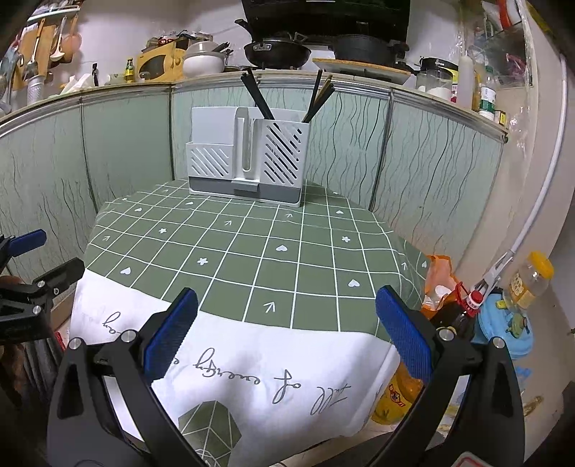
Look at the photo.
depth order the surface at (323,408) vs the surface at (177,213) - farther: the surface at (177,213)
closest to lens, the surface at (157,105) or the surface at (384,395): the surface at (384,395)
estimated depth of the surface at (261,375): 0.152 m
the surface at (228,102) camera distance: 0.714 m
